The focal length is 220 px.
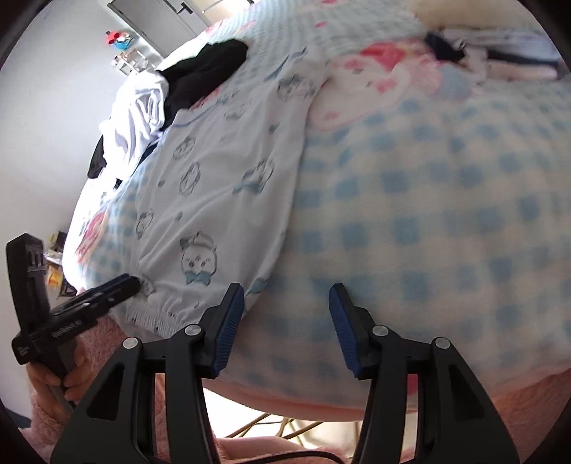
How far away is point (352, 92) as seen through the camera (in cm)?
16.2

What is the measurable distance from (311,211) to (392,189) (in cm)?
4.6

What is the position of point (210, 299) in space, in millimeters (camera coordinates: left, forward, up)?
(48, 132, -45)

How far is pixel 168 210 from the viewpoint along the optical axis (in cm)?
19.3

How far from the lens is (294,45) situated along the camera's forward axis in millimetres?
304

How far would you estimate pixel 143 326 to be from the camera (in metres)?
0.152

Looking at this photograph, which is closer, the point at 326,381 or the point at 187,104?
the point at 326,381

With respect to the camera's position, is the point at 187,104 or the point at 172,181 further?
the point at 187,104

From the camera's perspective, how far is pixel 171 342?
64 millimetres

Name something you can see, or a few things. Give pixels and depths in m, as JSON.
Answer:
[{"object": "checked blanket", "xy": [445, 213], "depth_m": 0.081}, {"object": "pale printed garment", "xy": [228, 186], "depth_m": 0.162}]

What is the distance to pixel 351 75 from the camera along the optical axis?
178mm

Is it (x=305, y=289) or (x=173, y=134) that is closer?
(x=305, y=289)

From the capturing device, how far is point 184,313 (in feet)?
0.448

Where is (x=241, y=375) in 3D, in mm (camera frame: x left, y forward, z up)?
(25, 107, -85)

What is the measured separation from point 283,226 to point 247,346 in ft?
0.241

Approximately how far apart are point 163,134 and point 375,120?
0.418 metres

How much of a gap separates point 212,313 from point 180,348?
26 millimetres

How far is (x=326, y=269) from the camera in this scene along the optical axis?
4.19 inches
